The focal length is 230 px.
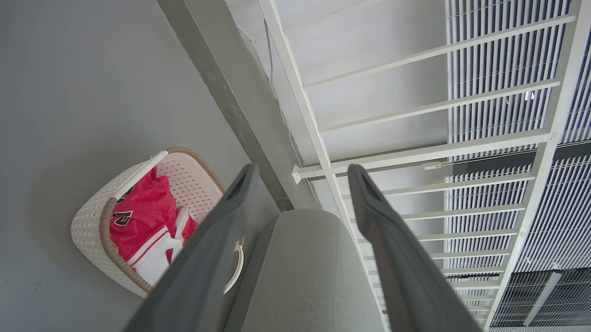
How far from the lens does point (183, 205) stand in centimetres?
53.8

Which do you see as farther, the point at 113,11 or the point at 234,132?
the point at 234,132

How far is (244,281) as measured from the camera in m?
0.637

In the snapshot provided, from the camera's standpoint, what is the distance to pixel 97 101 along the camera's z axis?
41.8 cm

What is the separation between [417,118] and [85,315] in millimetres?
1178

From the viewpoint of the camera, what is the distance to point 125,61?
48.3cm

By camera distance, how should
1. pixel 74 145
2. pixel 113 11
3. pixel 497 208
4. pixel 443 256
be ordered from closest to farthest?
1. pixel 74 145
2. pixel 113 11
3. pixel 497 208
4. pixel 443 256

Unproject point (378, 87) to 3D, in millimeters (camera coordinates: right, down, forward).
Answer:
(370, -309, 977)

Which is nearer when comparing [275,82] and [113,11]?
[113,11]

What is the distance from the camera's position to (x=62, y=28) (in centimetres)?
37.8

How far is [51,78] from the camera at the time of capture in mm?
354

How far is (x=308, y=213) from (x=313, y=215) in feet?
0.063

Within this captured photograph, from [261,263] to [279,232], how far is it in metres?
0.108

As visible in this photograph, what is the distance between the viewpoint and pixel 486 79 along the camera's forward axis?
2.277ft

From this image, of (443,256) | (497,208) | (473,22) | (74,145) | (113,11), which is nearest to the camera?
(74,145)

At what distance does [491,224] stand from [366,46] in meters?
1.056

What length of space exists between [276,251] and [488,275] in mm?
1397

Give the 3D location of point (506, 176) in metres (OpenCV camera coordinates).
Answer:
(0.903, 0.081, 0.912)

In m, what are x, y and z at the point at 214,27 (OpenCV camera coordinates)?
(-0.246, -0.405, 0.688)

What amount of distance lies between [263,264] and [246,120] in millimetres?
461

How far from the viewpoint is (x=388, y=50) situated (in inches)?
34.97

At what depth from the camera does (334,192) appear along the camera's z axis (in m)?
1.090

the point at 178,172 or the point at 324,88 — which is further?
the point at 324,88
